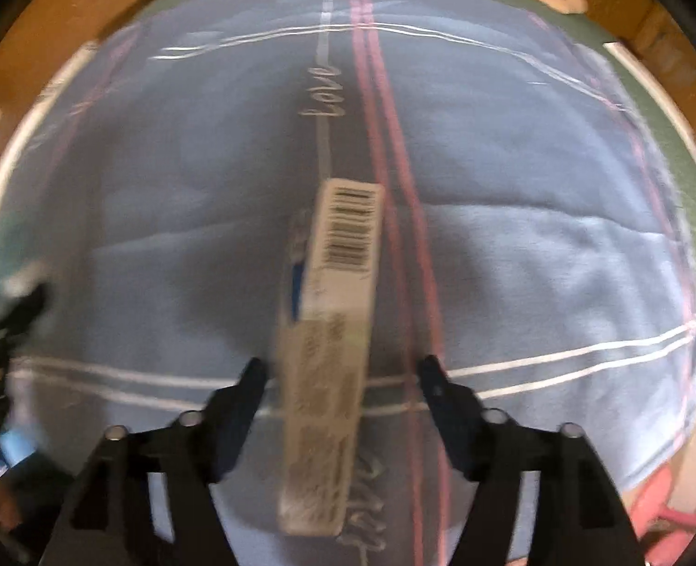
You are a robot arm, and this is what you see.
Compute the depth of the spot at x=307, y=194 in camera coordinates.
[A] 0.122 m
[B] 0.063 m
A
Quick one: depth of the spot at x=337, y=60?
[A] 0.050 m
[B] 0.104 m
[C] 0.072 m
[D] 0.150 m
D
Work out how far the spot at x=395, y=225 is from the camera's viewpoint.
[A] 0.188 m
[B] 0.077 m
[C] 0.120 m
C
Could you estimate how far the spot at x=239, y=269 is from the camera?
[A] 0.221 m
[B] 0.113 m
B
What depth does the camera see the spot at x=251, y=331 at?
[A] 0.737 m
[B] 0.203 m
[C] 0.107 m
[D] 0.387 m
C
what is distance between the spot at x=239, y=269 and the spot at x=307, y=194
[A] 0.031 m
[B] 0.045 m
B
From where this photo was taken, how far away is the spot at x=405, y=350?
[A] 0.108 m
[B] 0.049 m
A
